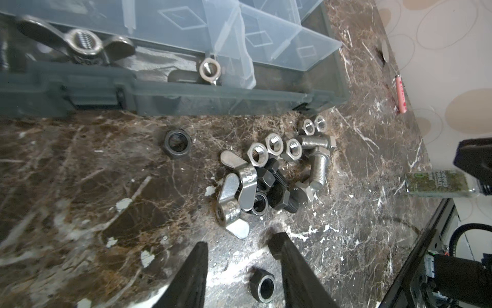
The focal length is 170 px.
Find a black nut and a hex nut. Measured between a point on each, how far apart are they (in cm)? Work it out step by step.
Black nut: at (262, 281), depth ≈ 15.0 cm
Hex nut: at (293, 152), depth ≈ 20.9 cm
Difference across the image ≈ 11.4 cm
Depth difference = 20.9 − 15.0 = 5.9 cm
Distance = √(difference across the image² + depth difference²) = √(11.4² + 5.9²) = 12.8 cm
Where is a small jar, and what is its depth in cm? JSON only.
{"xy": [426, 181], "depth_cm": 33.2}
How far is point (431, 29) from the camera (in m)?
0.468
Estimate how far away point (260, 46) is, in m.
0.182
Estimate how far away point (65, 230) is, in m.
0.106
